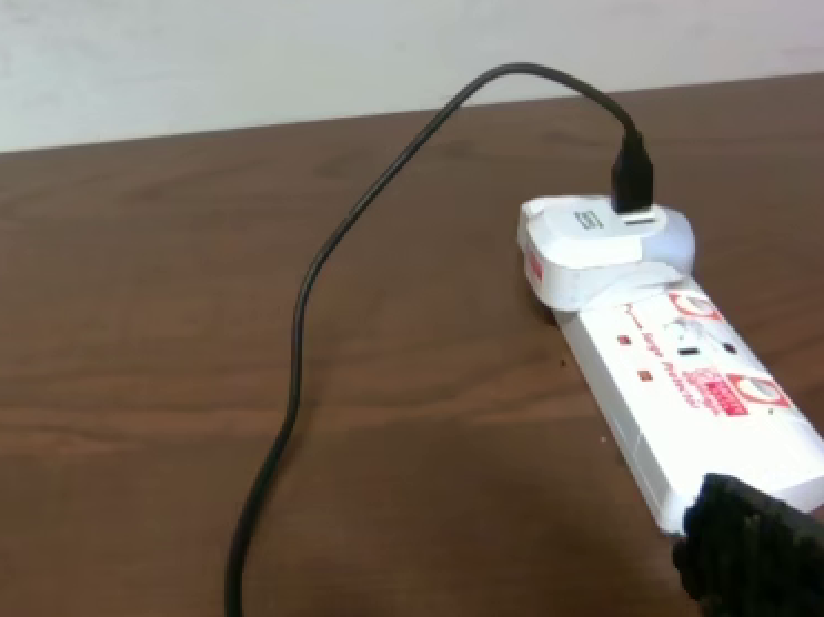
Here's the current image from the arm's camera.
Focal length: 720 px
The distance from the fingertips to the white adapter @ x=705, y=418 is 0.226m.
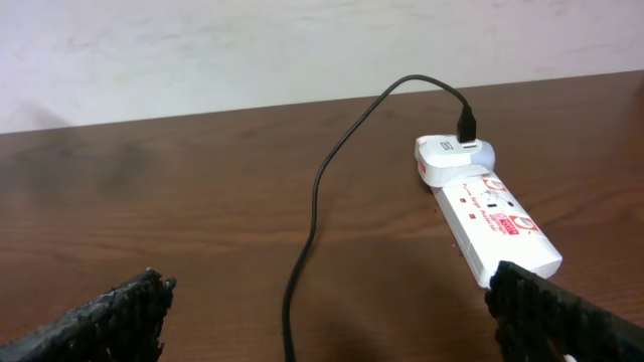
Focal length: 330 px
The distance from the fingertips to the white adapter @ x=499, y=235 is 0.226m.
